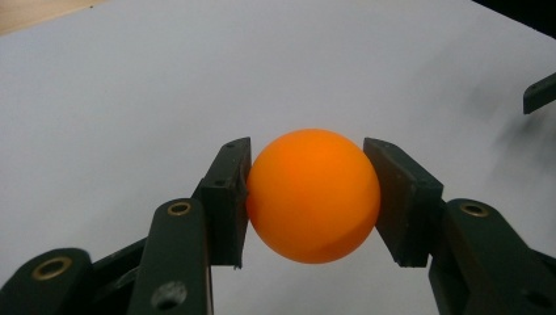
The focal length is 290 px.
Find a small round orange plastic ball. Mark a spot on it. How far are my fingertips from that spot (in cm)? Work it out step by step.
Where the fingertips would meet: pixel (303, 162), depth ≈ 11.2 cm
Small round orange plastic ball: pixel (314, 200), depth ≈ 7.7 cm
Ahead = object depth − fingertip depth = 7.7 − 11.2 = -3.5 cm
Right of the fingertips ≈ 0.0 cm
Down from the fingertips ≈ 0.9 cm
Total distance = √(ahead² + right² + down²) = √((-3.5)² + 0.0² + 0.9²) = 3.6 cm
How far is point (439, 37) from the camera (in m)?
0.334
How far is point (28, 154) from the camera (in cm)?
19.9
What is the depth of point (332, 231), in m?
0.078
